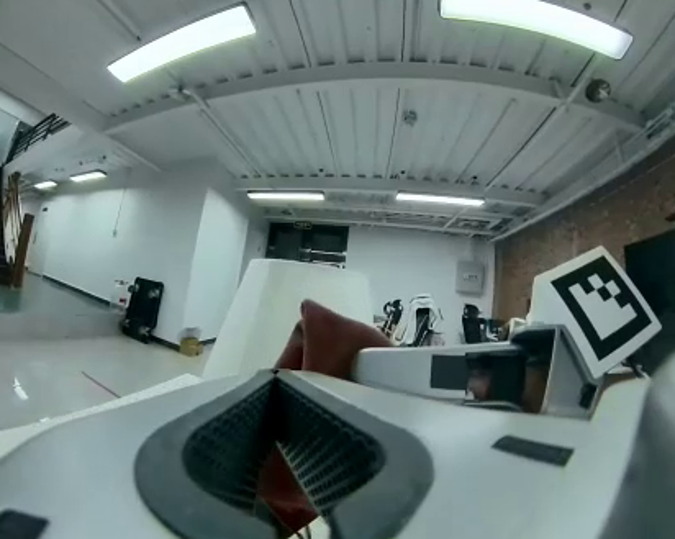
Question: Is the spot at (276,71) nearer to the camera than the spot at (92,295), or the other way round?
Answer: The spot at (276,71).

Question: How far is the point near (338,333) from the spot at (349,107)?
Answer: 2.60 metres.

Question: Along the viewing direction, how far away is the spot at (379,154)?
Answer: 3.02 metres.

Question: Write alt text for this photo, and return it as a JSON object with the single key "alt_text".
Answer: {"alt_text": "Wide-angle view from a gripper in a white-walled room with bright ceiling lights, a dark red object, a black-and-white square marker and chairs in the background."}

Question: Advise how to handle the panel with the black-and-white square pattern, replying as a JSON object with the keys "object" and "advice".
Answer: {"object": "panel with a black-and-white square pattern", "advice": "Hold it by its edges and avoid covering, scratching or smudging the printed pattern, so that it stays readable."}

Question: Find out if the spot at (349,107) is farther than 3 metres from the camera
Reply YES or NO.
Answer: NO.

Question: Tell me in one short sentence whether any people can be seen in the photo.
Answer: No, nobody can be seen.

